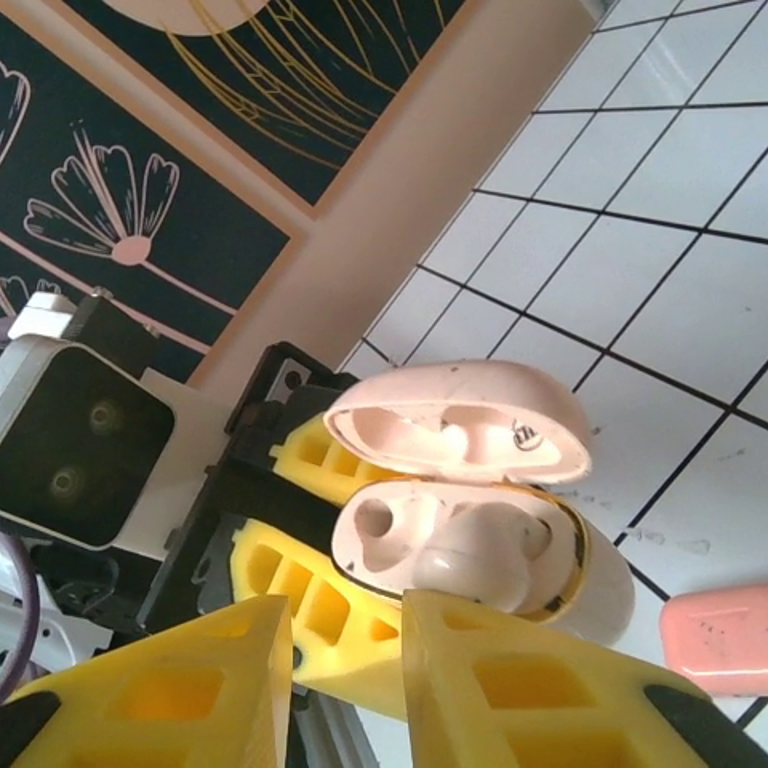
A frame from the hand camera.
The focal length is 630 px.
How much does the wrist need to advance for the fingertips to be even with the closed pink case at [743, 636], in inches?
4.8
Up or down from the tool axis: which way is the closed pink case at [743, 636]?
down
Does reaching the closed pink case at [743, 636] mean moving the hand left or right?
right
